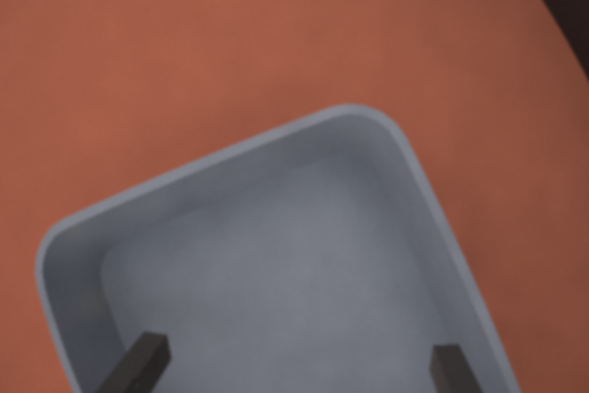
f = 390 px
Q: how far left right up down to get on point [31, 345]
1. left by 247 mm, up by 114 mm
2. right by 247 mm, up by 114 mm
3. left by 247 mm, down by 114 mm
4. right by 247 mm, down by 114 mm
A: 3
Q: left/right + up/down from the tool axis to point [474, 120]
1. right by 130 mm, down by 64 mm
2. right by 130 mm, up by 64 mm
3. left by 130 mm, down by 64 mm
4. left by 130 mm, up by 64 mm
A: 2
Q: How far is the bin at [280, 345] from me, looking through this camera?
1. 379 mm
2. 118 mm
3. 174 mm
4. 257 mm
A: 4
Q: How far must I push the gripper forward so the fingertips line up with point [392, 322]?
1. 151 mm
2. 88 mm
A: 1
Q: State the lateral offset of the bin at [280, 345] with respect to the gripper tips.
1. right by 28 mm
2. left by 28 mm
A: 2
Q: I need the approach-axis distance from the fingertips to point [31, 345].
1. 402 mm
2. 116 mm
3. 216 mm
A: 2
Q: How far forward must the end effector still travel before its fingertips come level with point [474, 120]?
1. 226 mm
2. 1048 mm
3. 628 mm
4. 376 mm
A: 1
Q: Give the lateral move that would center the gripper on point [392, 322].
1. right by 53 mm
2. left by 53 mm
A: 1
